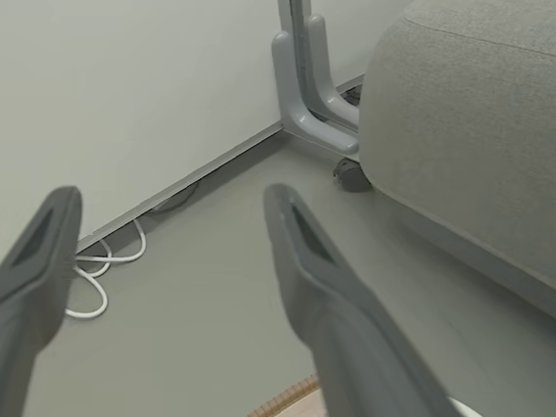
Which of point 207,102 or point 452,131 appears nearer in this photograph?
point 452,131

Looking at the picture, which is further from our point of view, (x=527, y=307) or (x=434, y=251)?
(x=434, y=251)

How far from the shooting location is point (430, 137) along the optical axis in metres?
0.545

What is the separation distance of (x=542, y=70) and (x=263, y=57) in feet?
1.476

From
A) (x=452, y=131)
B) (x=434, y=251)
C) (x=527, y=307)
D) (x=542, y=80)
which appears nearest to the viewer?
(x=542, y=80)

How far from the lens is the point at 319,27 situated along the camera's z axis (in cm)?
83.8

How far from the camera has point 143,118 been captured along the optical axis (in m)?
0.688

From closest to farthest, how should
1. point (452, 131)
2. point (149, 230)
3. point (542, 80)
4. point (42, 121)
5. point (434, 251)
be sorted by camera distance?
point (542, 80) → point (452, 131) → point (42, 121) → point (434, 251) → point (149, 230)

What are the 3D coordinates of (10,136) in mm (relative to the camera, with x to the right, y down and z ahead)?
(-343, -91, 563)

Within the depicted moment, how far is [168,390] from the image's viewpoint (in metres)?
0.610

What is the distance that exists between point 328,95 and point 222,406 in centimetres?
57.9

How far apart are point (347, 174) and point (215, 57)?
0.960 feet

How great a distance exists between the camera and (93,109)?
0.624 m

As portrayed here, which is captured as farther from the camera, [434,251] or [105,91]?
[434,251]

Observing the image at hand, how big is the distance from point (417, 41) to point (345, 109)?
378 mm

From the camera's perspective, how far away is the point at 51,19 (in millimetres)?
531

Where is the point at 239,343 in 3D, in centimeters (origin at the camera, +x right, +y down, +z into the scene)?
(-5.2, 17.8, 65.3)

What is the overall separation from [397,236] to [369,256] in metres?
0.059

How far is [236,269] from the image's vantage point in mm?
744

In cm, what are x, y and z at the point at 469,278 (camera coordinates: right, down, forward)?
(24.7, 9.0, 69.4)

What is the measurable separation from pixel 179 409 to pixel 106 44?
0.475 meters

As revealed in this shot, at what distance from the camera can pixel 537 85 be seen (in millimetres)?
443

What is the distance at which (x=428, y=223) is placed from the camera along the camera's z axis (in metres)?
0.640
